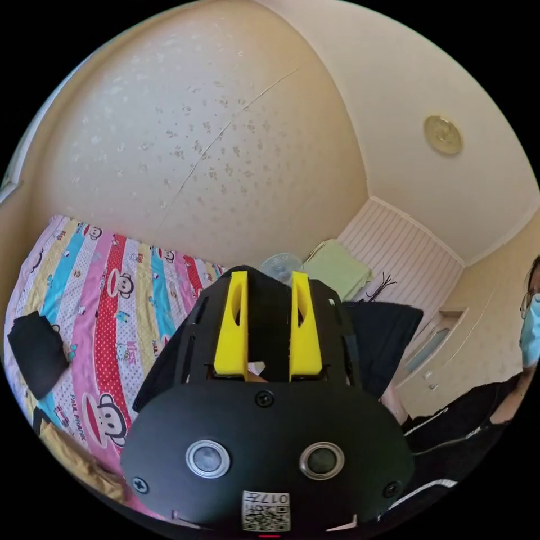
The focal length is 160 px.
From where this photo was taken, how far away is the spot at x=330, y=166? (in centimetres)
144.0cm
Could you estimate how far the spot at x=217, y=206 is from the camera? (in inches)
45.2in
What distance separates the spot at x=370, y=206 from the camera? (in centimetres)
231.1cm
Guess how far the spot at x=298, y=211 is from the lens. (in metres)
1.670m
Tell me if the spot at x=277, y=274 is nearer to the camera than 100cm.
No
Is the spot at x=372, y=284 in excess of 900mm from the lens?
Yes
